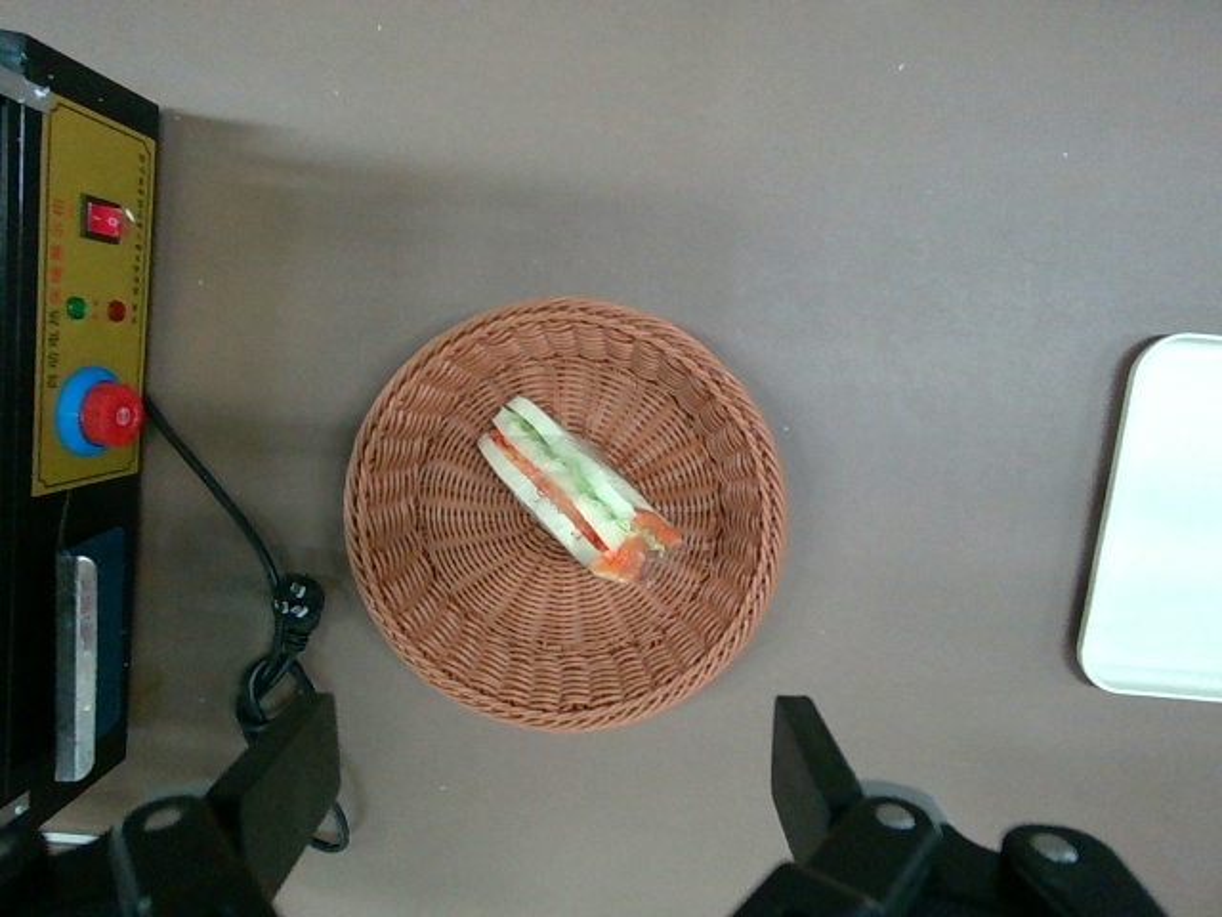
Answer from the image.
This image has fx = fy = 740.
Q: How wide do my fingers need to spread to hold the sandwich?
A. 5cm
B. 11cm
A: A.
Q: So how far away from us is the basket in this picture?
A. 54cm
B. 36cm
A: A.
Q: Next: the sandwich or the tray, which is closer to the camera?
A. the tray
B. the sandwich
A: B.
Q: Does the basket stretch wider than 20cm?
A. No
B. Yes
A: B.
